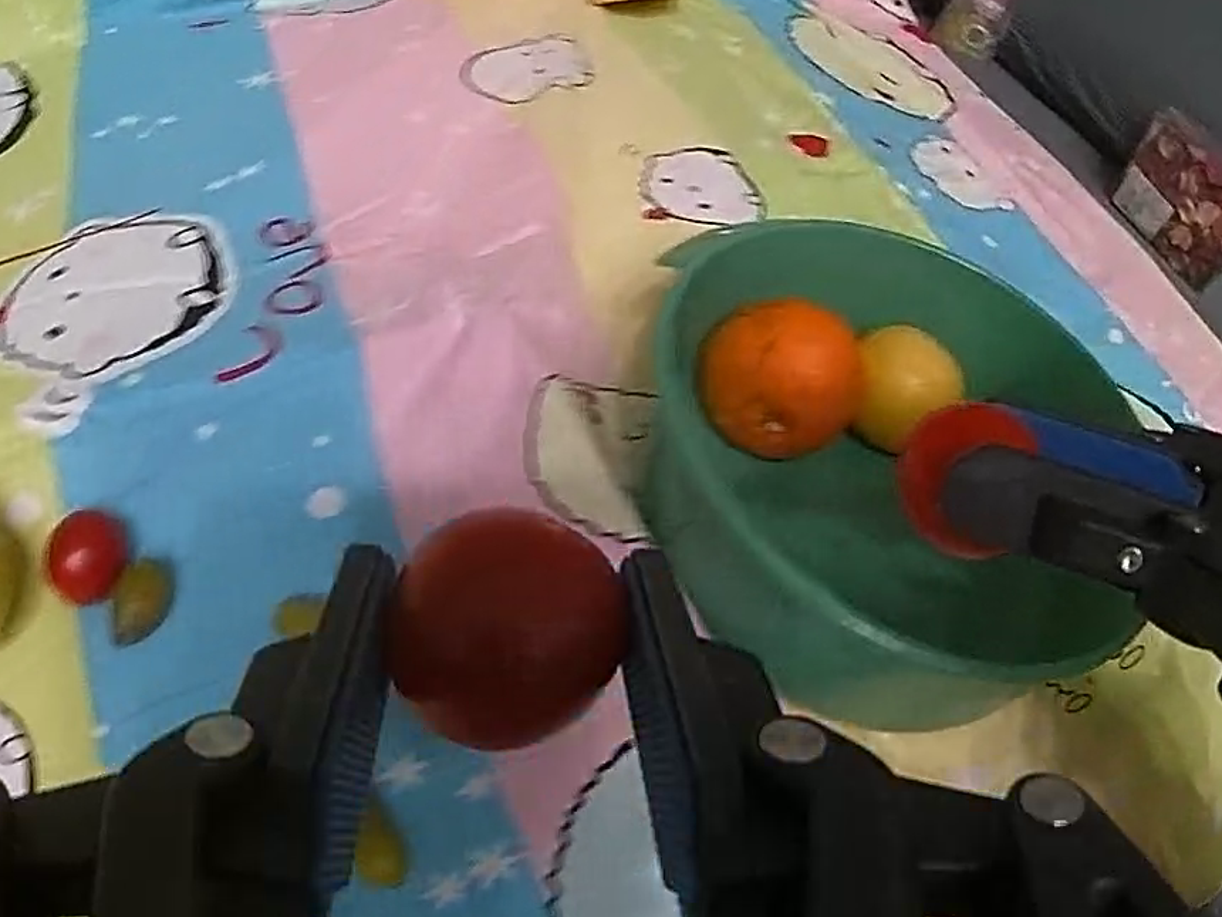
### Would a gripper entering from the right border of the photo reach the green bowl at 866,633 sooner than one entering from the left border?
yes

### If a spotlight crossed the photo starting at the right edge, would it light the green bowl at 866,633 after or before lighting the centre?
before

